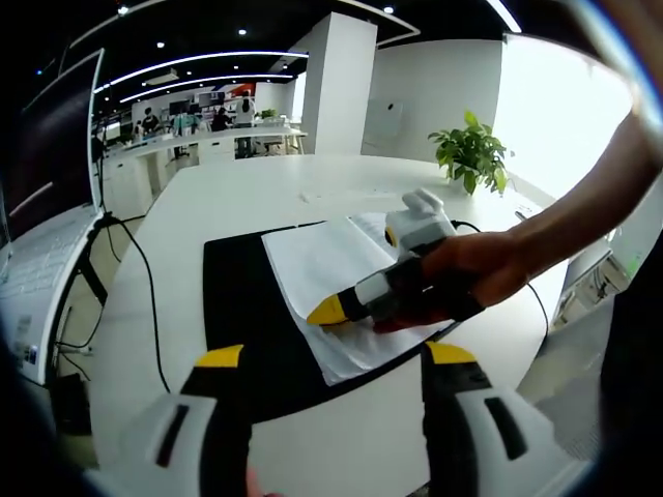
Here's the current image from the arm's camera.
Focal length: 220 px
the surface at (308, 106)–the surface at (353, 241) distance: 3.0 meters.
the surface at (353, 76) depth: 2.2 meters.
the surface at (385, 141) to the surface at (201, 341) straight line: 3.6 meters.
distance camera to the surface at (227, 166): 0.8 meters.
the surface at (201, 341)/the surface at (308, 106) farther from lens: The surface at (308, 106).
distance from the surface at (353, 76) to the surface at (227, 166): 2.5 meters.
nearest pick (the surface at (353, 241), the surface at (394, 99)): The surface at (353, 241).
